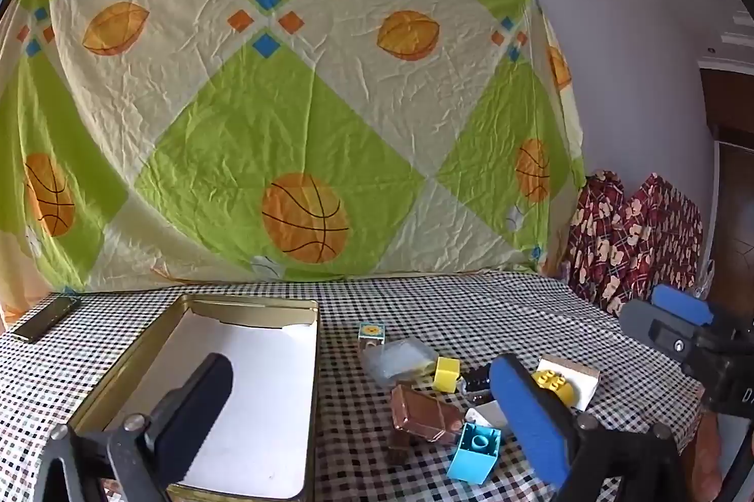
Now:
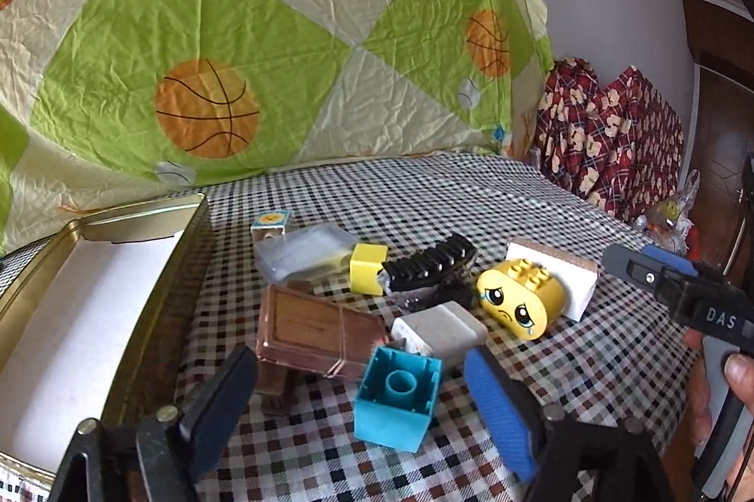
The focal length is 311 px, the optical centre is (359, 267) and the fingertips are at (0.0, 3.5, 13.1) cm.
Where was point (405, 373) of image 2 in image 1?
[481, 436]
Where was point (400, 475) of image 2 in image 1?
[472, 497]
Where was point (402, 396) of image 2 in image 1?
[481, 448]
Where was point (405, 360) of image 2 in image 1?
[481, 429]
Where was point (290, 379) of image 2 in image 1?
[409, 442]
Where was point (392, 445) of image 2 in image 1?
[468, 479]
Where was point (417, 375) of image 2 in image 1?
[487, 438]
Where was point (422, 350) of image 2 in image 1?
[487, 425]
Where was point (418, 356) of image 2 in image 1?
[488, 427]
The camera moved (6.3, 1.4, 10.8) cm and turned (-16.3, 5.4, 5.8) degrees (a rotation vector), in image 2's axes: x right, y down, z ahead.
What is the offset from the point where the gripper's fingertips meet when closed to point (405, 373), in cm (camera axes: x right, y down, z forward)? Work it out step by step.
Same point in image 1: (481, 436)
Lens distortion: too large to triangulate
Estimated depth ≈ 12.7 cm
Right of the camera ≈ 1.9 cm
Down from the camera ≈ 4.6 cm
From the fingertips = (right, down, depth) - fingertips = (1.9, 4.6, 12.7) - (0.0, 3.5, 13.1) = (1.9, 1.1, -0.4) cm
Would the fingertips close on that exact spot? yes
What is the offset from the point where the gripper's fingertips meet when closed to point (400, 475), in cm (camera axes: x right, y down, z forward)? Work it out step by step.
Same point in image 1: (472, 497)
Lens distortion: too large to triangulate
Estimated depth ≈ 12.1 cm
Right of the camera ≈ 1.9 cm
Down from the camera ≈ 9.8 cm
From the fingertips = (right, down, depth) - fingertips = (1.9, 9.8, 12.1) - (0.0, 3.5, 13.1) = (1.9, 6.3, -1.0) cm
Would the fingertips close on that exact spot? no
